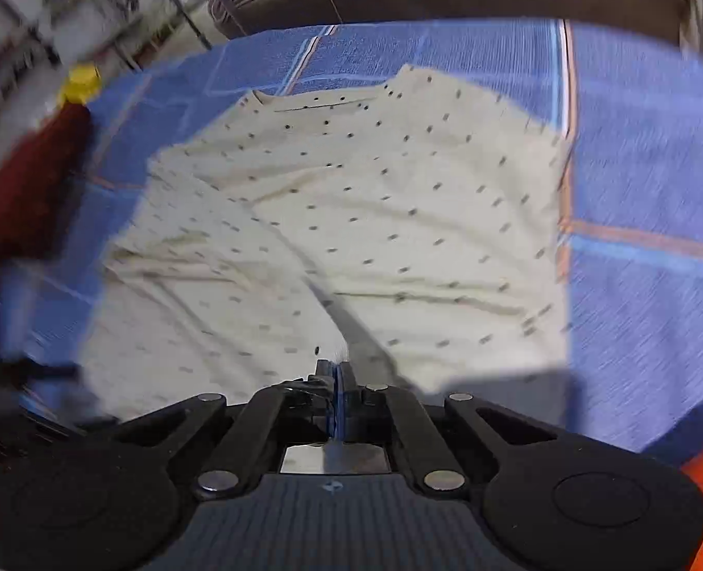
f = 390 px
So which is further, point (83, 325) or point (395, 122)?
point (83, 325)
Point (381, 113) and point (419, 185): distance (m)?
about 0.093 m
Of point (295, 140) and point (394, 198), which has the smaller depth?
point (394, 198)
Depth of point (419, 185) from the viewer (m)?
about 0.292 m
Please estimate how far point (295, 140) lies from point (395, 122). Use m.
about 0.098 m
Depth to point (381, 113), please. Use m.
about 0.331 m
